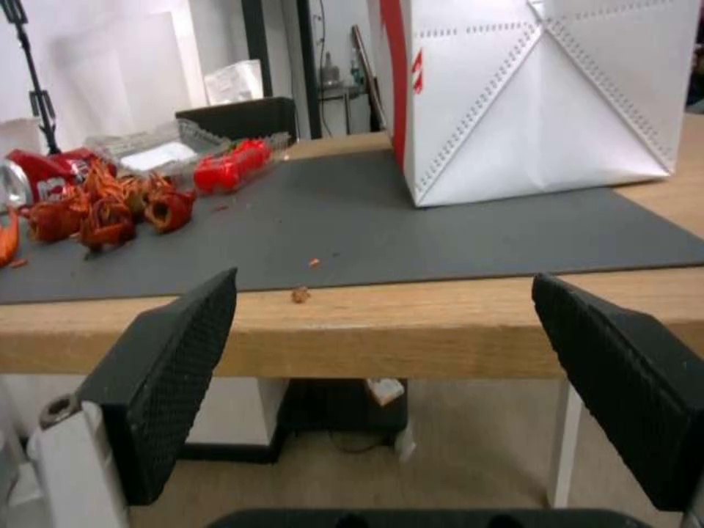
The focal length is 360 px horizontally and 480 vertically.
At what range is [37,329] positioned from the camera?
0.205m

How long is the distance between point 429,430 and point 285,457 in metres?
0.487

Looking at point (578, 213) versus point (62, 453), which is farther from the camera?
point (578, 213)

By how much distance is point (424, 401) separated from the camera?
1.305m

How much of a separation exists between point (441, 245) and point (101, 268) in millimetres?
253

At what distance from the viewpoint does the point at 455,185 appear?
0.284m

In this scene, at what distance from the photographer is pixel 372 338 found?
0.546 ft

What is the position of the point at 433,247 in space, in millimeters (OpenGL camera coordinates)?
(51, 10, -226)

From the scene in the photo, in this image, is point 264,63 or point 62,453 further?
point 264,63

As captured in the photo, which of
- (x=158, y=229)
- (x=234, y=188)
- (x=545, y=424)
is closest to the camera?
(x=158, y=229)

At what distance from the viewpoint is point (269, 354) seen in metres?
0.180

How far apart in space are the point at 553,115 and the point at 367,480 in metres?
1.004

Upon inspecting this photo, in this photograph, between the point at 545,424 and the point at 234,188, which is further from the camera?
the point at 545,424

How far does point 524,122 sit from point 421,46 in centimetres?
9.2

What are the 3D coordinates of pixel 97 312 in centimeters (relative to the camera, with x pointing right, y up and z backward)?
(-15.5, -2.0, -21.4)

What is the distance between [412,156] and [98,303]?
232 millimetres

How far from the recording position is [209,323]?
0.098 meters

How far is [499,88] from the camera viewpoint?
0.266 meters

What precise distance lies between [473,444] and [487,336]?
3.652 feet

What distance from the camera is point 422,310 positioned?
171 mm

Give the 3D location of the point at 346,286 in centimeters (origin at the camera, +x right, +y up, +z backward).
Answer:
(-0.4, -0.8, -20.1)

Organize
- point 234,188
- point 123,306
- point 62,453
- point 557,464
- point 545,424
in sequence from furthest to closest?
point 545,424
point 557,464
point 234,188
point 123,306
point 62,453

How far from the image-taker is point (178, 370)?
82 millimetres
